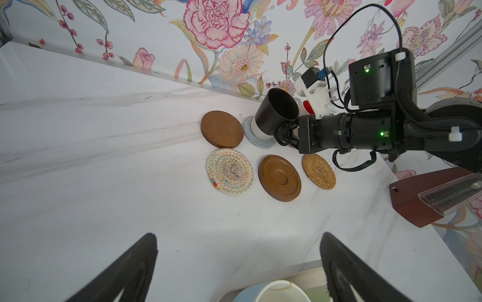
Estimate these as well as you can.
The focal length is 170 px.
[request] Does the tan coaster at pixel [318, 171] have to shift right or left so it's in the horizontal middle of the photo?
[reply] Left.
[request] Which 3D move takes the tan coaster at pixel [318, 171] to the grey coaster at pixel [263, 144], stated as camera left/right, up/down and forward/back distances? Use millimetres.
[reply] Left by 154 millimetres; up by 70 millimetres; back by 21 millimetres.
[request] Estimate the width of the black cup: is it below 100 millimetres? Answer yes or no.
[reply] Yes.
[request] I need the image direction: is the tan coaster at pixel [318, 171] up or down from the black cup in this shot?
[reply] Down.
